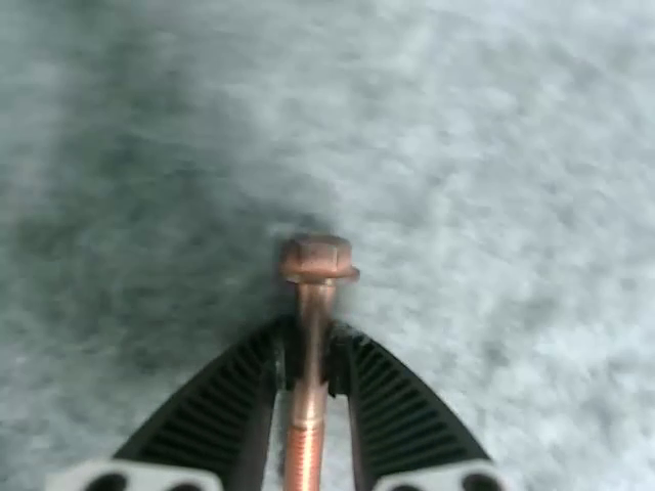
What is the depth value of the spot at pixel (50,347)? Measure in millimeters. 127 mm
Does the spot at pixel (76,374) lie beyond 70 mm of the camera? yep
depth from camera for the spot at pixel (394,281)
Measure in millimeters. 128 mm
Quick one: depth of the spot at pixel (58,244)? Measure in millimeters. 124 mm
